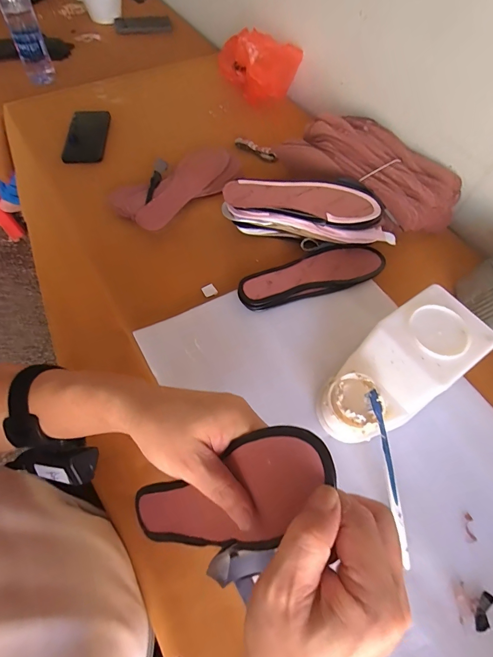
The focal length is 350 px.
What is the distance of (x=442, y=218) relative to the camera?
0.616 m

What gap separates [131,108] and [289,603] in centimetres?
93.2

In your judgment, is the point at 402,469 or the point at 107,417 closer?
the point at 107,417

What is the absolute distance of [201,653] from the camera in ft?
1.255

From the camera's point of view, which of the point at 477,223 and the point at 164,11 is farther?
the point at 164,11

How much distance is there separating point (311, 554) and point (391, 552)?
0.180 ft

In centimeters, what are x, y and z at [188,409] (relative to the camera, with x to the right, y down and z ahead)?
(-4.4, 6.3, 27.3)

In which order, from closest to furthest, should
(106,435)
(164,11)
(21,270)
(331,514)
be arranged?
(331,514), (106,435), (164,11), (21,270)

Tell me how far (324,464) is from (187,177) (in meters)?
0.562

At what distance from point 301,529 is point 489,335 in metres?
0.332

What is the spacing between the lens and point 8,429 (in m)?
0.320

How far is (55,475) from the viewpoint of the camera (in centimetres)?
34.2

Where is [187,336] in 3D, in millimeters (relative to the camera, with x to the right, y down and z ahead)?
(-85, 12, 505)

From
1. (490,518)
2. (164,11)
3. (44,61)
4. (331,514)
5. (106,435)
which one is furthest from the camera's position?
(164,11)

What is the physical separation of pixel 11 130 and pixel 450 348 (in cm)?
92.8

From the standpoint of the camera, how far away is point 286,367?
1.727 feet

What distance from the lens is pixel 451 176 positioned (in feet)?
1.996

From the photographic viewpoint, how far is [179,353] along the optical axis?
50.0cm

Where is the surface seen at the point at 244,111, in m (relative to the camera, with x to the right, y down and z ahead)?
(-0.005, -0.499, 0.813)

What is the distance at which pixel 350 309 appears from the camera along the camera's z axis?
0.544 m

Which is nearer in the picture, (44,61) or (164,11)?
(44,61)

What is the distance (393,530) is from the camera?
0.218 metres

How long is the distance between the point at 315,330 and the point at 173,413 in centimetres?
31.9
